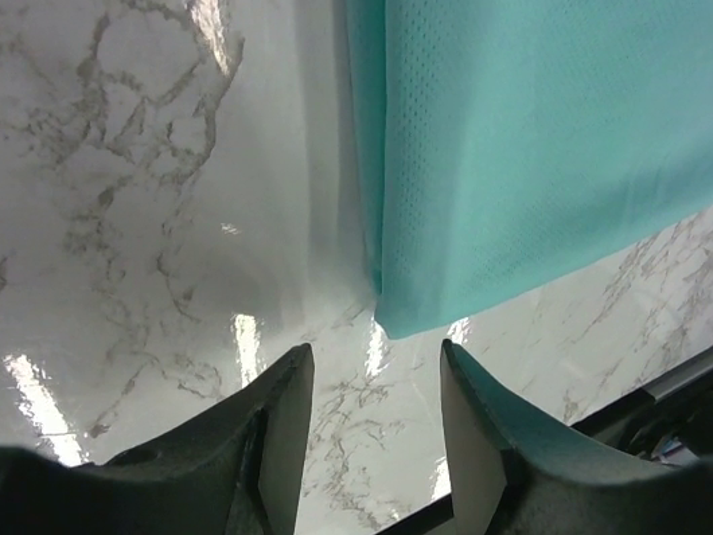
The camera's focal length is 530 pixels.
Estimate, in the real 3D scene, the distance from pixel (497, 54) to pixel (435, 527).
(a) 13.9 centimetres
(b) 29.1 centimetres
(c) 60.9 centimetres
(b)
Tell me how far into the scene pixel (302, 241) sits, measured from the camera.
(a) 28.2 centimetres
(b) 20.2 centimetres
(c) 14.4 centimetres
(c)
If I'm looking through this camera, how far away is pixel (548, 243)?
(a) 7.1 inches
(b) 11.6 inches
(a)
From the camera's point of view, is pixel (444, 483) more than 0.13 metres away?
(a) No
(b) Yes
(b)
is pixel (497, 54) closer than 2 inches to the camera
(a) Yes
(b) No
(b)
